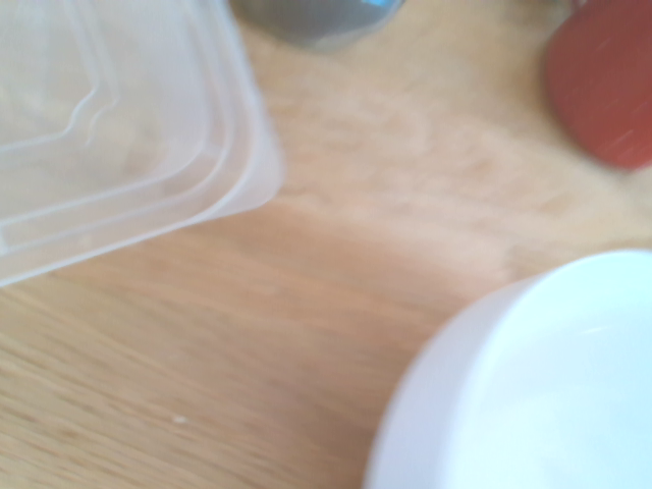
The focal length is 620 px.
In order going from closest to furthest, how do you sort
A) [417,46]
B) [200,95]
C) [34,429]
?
[34,429] < [200,95] < [417,46]

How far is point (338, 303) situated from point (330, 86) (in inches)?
3.01

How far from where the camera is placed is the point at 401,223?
205mm

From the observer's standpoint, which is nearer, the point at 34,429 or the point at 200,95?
the point at 34,429

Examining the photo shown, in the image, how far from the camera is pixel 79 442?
0.461 ft

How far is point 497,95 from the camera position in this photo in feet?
0.824

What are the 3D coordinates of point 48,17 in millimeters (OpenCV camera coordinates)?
(-77, -61, 172)

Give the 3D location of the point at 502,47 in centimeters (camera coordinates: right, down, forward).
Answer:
(7.3, -8.1, 26.2)

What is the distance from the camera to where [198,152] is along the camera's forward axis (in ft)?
0.583

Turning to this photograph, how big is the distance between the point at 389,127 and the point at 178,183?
81 millimetres

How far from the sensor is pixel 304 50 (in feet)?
0.684

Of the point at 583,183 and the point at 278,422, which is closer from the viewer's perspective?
the point at 278,422

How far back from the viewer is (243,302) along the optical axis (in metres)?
0.169

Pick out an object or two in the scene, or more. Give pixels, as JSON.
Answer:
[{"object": "bowl", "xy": [540, 386]}, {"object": "clear flat container", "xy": [112, 123]}]

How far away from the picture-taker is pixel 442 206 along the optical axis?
0.217 metres

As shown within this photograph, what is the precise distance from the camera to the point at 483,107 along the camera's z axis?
0.244 meters

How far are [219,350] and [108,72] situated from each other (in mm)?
83

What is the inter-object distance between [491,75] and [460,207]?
6.7 centimetres
